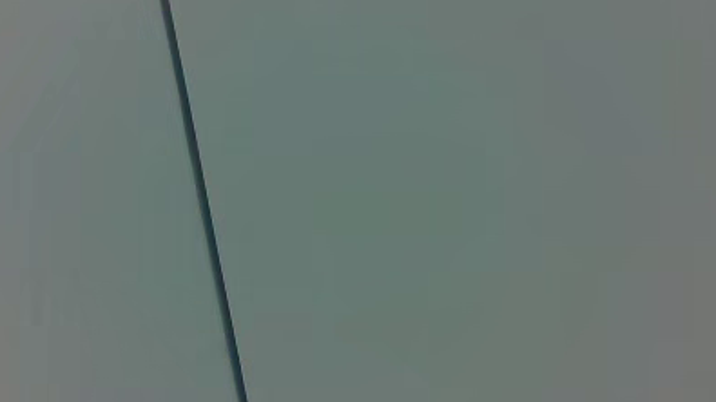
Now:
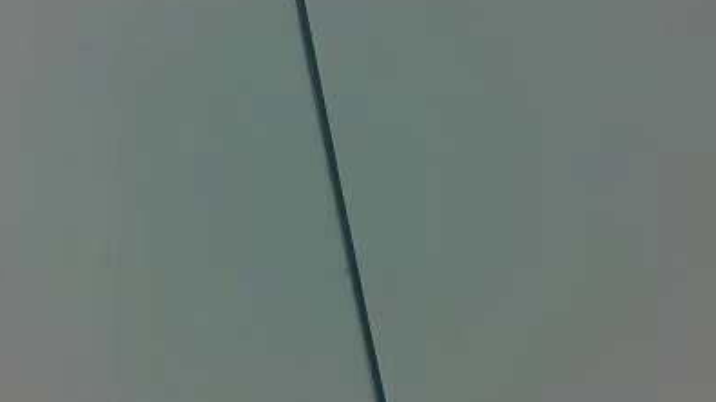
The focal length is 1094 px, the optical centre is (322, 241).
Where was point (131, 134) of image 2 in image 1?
[265, 56]
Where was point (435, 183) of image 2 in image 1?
[567, 102]
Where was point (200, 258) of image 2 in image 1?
[333, 176]
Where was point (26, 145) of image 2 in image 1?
[165, 67]
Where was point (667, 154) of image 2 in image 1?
out of view
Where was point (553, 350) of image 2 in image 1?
[685, 267]
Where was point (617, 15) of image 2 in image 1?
out of view
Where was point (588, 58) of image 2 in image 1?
out of view
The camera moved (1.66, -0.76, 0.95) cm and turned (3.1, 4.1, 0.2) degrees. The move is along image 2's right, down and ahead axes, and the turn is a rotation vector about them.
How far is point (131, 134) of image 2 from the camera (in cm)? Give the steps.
Match in image 1: (265, 56)
Lens distortion: small
With the camera's turn undone = (265, 56) rotated by (-3.1, -4.1, -0.2) degrees = (186, 116)
Parallax in x = 186 - 131 = 55 px
Pixels from centre = 186 - 322 = -136 px
Depth = (focal length × move right - pixels from centre × move ahead) / parallax = (1094 × 1.66 - (-136) × 0.95) / 55 = (1816.04 - (-129.2)) / 55 = 1945.24 / 55 = 35.4 cm
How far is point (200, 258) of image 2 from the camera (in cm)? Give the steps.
Match in image 1: (333, 176)
Lens distortion: small
With the camera's turn undone = (333, 176) rotated by (-3.1, -4.1, -0.2) degrees = (255, 235)
Parallax in x = 255 - 200 = 55 px
Pixels from centre = 255 - 322 = -67 px
Depth = (focal length × move right - pixels from centre × move ahead) / parallax = (1094 × 1.66 - (-67) × 0.95) / 55 = (1816.04 - (-63.65)) / 55 = 1879.69 / 55 = 34.2 cm
